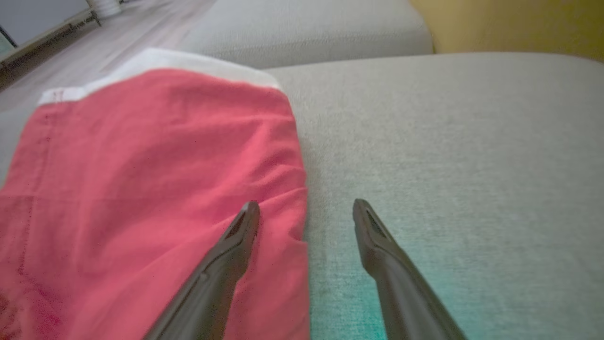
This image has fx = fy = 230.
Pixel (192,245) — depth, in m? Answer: 0.10 meters
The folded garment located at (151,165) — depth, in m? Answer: 0.11 meters
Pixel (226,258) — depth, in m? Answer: 0.08 meters
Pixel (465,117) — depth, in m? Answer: 0.18 meters
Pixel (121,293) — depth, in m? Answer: 0.09 meters
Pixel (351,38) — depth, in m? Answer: 0.44 meters
